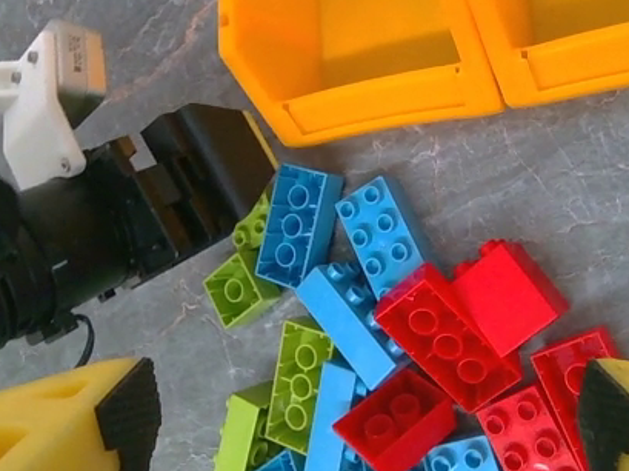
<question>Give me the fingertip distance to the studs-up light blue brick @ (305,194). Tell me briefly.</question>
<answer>The fingertips are 24.1 centimetres from the studs-up light blue brick @ (305,194).</answer>
